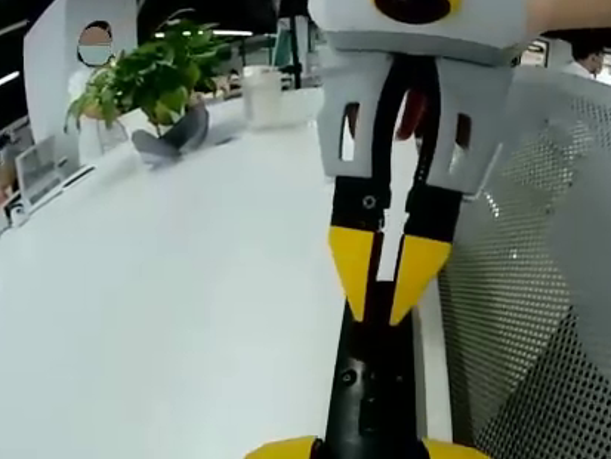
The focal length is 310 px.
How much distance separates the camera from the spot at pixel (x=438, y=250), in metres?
0.122 m.
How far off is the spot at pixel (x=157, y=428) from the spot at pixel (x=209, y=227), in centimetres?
20.5 cm.
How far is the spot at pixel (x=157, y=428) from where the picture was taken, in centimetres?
12.9 cm.
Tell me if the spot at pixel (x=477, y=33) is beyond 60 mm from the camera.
Yes.
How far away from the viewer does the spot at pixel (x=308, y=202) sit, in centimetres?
31.9 cm.
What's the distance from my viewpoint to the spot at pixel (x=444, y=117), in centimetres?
11.5 cm.
